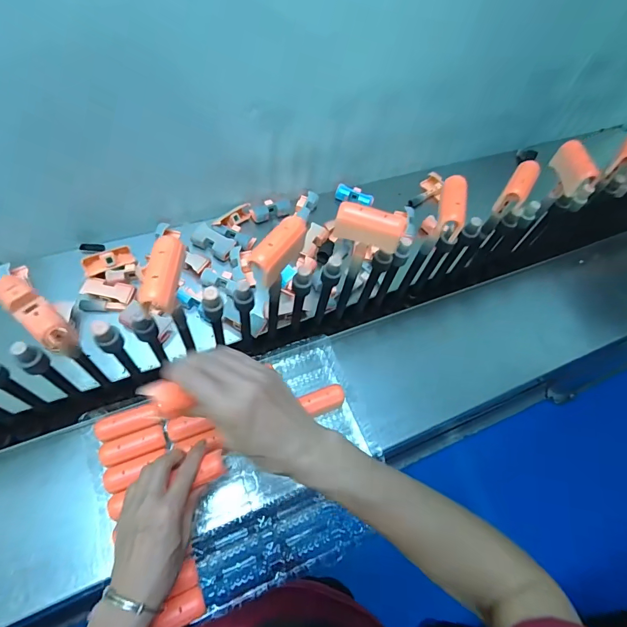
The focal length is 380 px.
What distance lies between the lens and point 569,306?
90.1 cm

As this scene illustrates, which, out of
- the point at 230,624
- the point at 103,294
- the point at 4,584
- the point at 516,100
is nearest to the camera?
the point at 230,624

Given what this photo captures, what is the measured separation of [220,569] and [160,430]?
18.2 centimetres

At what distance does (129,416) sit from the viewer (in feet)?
1.632

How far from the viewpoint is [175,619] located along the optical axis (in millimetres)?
406

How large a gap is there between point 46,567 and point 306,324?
43.8 cm

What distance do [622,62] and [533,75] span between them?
16.03 inches

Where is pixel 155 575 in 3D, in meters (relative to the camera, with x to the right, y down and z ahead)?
(-0.147, 0.244, 0.358)

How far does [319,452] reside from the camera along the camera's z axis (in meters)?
0.320

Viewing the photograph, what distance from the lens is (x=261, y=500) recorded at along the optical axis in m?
0.500

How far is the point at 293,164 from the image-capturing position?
0.711 meters

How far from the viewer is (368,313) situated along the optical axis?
2.127ft

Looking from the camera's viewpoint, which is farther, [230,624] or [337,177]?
[337,177]

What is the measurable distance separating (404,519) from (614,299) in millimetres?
795

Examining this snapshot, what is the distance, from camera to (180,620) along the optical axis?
0.406 metres

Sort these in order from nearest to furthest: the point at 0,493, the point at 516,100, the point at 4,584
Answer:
the point at 4,584, the point at 0,493, the point at 516,100

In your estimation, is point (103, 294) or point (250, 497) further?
point (103, 294)

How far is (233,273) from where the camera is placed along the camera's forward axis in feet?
2.132

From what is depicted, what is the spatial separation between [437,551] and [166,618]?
299mm

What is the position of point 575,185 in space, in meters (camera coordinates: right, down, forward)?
(0.363, -0.177, 0.532)

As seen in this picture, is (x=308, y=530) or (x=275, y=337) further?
(x=275, y=337)

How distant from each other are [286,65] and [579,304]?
2.649 feet

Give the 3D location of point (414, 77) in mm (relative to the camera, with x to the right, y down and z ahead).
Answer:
(182, -426, 693)
